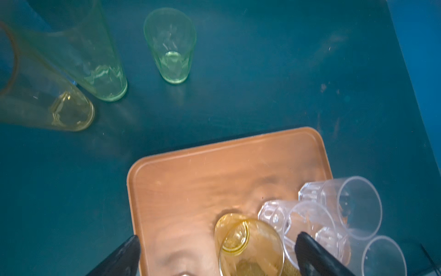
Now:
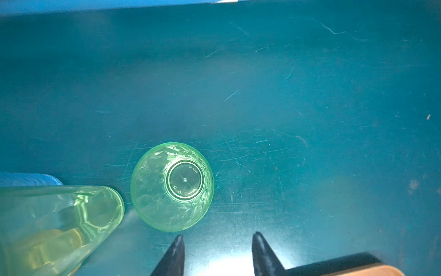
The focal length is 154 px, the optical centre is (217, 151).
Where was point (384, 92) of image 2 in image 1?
[302, 32]
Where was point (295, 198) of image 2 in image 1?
[250, 89]
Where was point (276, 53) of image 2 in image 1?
out of view
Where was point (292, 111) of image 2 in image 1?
[246, 37]
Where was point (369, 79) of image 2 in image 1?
[293, 23]
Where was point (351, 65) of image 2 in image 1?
[282, 14]
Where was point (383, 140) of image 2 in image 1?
[303, 60]
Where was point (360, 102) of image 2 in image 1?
[288, 36]
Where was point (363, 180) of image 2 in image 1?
[293, 82]
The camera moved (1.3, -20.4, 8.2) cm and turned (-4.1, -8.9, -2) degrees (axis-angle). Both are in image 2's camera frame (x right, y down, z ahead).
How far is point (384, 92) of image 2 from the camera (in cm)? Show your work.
Same point in image 1: (302, 32)
Lens distortion: small, but non-square pixels can throw off triangulation
Depth by eye ≈ 24.0 cm
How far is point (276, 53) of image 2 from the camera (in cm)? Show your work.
Same point in image 1: out of view, so can't triangulate
Depth by eye ≈ 23.5 cm
